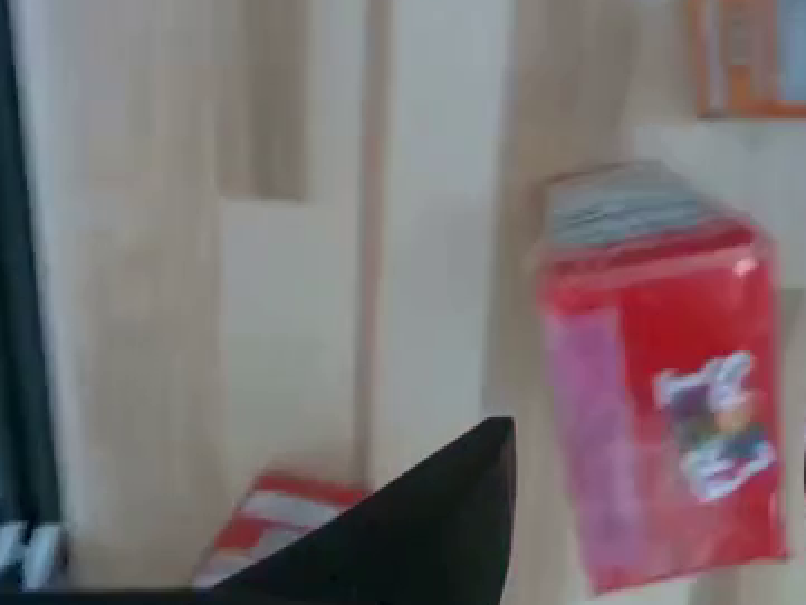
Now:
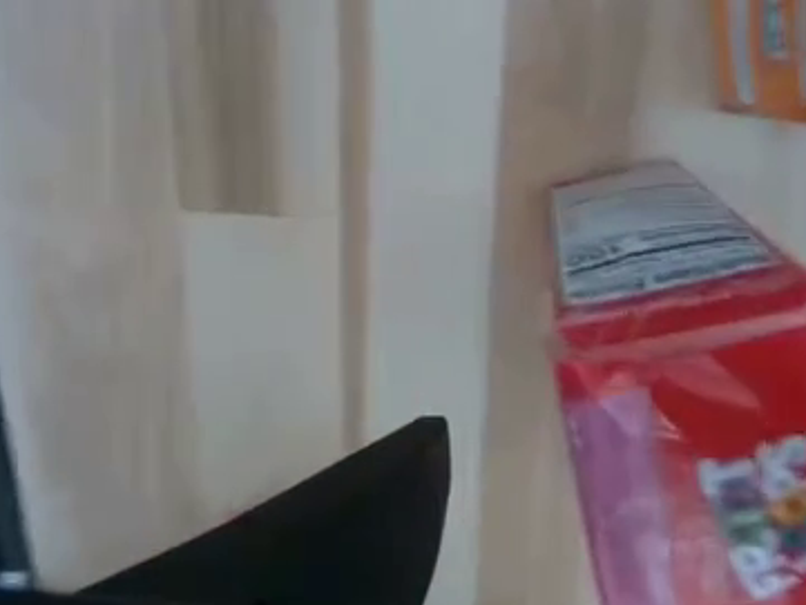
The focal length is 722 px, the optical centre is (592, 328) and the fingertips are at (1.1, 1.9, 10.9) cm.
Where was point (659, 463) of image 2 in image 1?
[623, 376]
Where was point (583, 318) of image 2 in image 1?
[562, 255]
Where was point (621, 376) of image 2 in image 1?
[592, 301]
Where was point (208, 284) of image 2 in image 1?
[240, 263]
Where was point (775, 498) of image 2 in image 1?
[721, 408]
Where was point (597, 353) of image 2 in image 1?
[572, 283]
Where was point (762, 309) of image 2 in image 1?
[708, 247]
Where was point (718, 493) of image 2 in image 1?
[673, 403]
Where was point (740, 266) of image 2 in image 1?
[696, 220]
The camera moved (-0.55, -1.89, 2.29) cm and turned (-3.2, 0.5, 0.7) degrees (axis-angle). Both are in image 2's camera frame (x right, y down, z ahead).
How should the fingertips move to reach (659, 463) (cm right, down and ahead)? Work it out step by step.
Match in image 1: (623, 376)
Lens distortion: small
Without the rotation = (623, 376) rotated by (3.2, -0.5, -0.7) degrees = (617, 335)
Parallax in y = 335 − 463 = -128 px
Pixels from centre = 335 − 328 = 7 px
Depth = (focal length × move down − pixels from centre × move ahead) / parallax = (722 × (-1.89) − 7 × 2.29) / (-128) = (-1364.58 − 16.03) / (-128) = -1380.61 / (-128) = 10.8 cm
Right of the camera = (x − centre x) × depth / focal length = (659 − 592) × 10.8 / 722 = 1.0 cm
Down from the camera = (y − centre y) × depth / focal length = (463 − 328) × 10.8 / 722 = 2.0 cm
Offset = (right, down, depth) − fingertips = (1.0, 2.0, 10.8) − (1.1, 1.9, 10.9) = (-0.1, 0.1, -0.1) cm
Between the fingers? yes
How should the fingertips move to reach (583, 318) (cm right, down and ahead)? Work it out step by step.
Match in image 1: (562, 255)
Lens distortion: small
Without the rotation = (562, 255) rotated by (3.2, -0.5, -0.7) degrees = (554, 214)
Parallax in y = 214 − 318 = -104 px
Pixels from centre = 214 − 328 = -114 px
Depth = (focal length × move down − pixels from centre × move ahead) / parallax = (722 × (-1.89) − (-114) × 2.29) / (-104) = (-1364.58 − (-261.06)) / (-104) = -1103.52 / (-104) = 10.6 cm
Right of the camera = (x − centre x) × depth / focal length = (583 − 592) × 10.6 / 722 = -0.1 cm
Down from the camera = (y − centre y) × depth / focal length = (318 − 328) × 10.6 / 722 = -0.1 cm
Offset = (right, down, depth) − fingertips = (-0.1, -0.1, 10.6) − (1.1, 1.9, 10.9) = (-1.2, -2.0, -0.3) cm
Between the fingers? no
